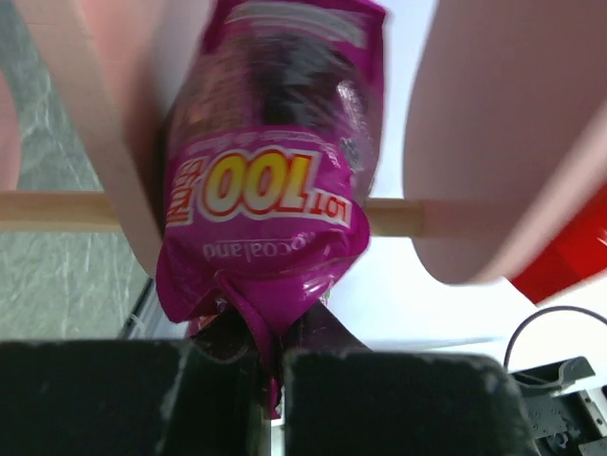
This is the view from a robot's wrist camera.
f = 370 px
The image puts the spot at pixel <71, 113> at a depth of 11.0 cm.
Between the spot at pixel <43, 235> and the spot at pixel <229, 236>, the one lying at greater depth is the spot at pixel <43, 235>.
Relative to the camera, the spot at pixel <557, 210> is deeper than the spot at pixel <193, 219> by 5.5 cm.
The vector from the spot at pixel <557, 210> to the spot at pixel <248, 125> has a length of 12.8 cm.
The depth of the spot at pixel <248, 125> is 9.7 cm.
